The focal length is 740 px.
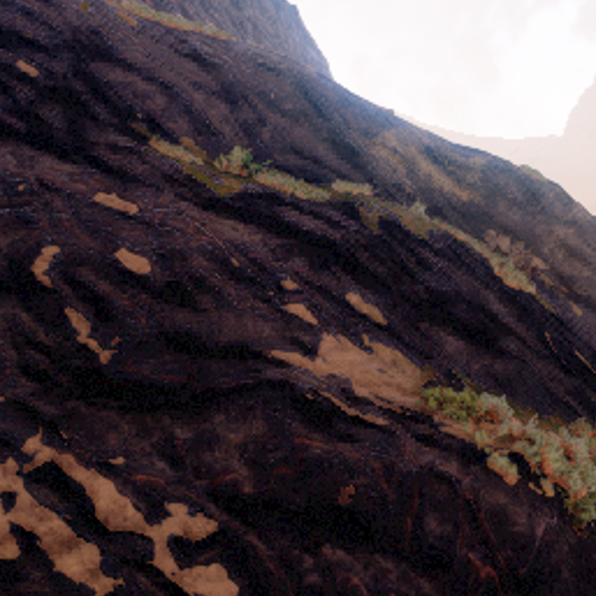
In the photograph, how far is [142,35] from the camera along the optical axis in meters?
13.5

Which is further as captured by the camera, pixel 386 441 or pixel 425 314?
pixel 425 314

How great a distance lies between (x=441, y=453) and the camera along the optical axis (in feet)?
19.2

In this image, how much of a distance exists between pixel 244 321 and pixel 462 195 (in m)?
8.60

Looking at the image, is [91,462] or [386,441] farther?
[386,441]

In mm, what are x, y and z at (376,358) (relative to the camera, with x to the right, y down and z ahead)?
(850, 596, 7747)

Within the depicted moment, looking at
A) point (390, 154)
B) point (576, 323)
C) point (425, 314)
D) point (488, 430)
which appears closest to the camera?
point (488, 430)

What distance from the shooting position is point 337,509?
5.30 metres

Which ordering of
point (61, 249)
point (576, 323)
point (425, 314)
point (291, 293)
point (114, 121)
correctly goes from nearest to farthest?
point (61, 249), point (291, 293), point (425, 314), point (114, 121), point (576, 323)

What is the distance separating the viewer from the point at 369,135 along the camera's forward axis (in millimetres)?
14615

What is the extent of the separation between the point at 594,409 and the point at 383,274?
3.36 metres

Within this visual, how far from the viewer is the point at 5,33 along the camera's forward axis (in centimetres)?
1132

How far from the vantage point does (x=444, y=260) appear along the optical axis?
34.1 feet

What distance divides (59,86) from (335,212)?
170 inches

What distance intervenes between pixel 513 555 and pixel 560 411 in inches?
153

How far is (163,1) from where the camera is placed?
83.9ft

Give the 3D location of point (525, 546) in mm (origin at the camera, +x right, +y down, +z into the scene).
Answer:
(1681, 1785, 5491)

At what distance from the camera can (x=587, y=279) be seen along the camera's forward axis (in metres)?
15.0

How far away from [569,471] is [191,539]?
10.3 ft

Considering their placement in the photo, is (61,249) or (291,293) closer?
(61,249)

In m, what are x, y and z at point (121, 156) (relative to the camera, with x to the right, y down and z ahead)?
(-2.20, -1.84, 9.58)

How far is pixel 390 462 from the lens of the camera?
562 centimetres

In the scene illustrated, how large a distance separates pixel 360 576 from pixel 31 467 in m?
2.24
